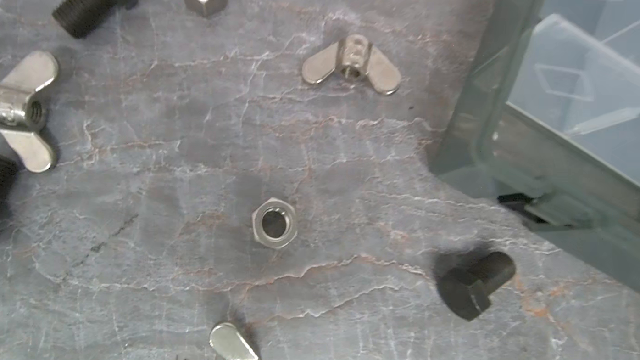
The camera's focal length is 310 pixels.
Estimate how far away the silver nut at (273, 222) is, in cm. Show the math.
Actual span ≈ 2.5 cm
Endpoints: (272, 198), (276, 248)
Span in the image = √((276 − 272)² + (248 − 198)²) = 50 px
Depth = focal length × actual span / span in the image = 310 × 2.5 / 50 = 15.5 cm
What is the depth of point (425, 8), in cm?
19.6
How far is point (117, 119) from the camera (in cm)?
16.7
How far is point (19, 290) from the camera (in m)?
0.153
